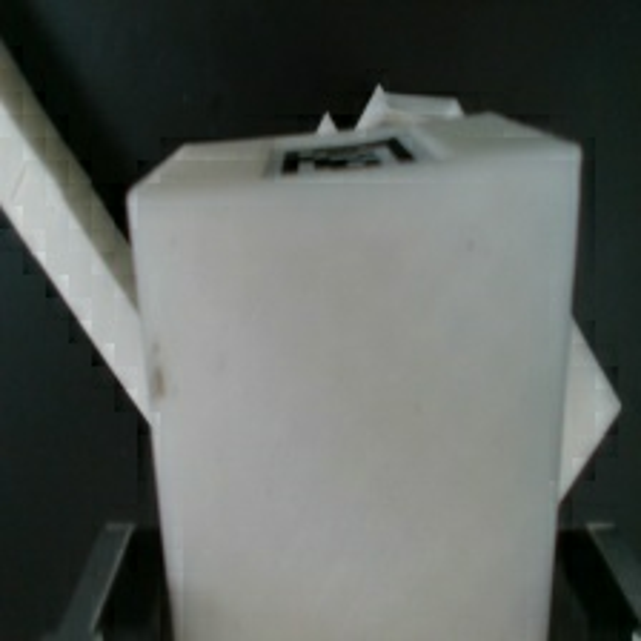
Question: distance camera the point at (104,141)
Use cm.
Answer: 22.1 cm

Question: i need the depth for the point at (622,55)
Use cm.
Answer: 22.9 cm

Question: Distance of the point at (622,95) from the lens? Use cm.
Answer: 23.2 cm

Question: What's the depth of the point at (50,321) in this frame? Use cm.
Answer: 23.2 cm

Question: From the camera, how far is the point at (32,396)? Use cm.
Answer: 23.7 cm

